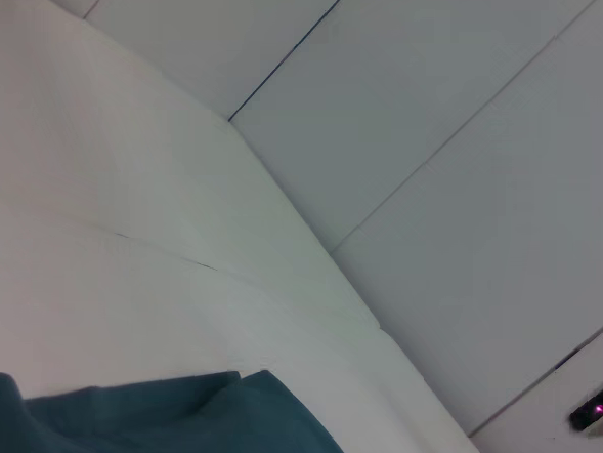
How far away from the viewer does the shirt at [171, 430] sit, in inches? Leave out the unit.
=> 14.2
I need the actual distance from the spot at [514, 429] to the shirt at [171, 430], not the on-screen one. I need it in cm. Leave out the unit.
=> 70.9
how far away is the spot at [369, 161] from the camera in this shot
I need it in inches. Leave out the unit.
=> 45.6
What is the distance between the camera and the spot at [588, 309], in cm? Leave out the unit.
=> 91.8
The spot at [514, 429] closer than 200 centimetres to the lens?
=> Yes.
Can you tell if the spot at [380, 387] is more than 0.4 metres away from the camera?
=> Yes.
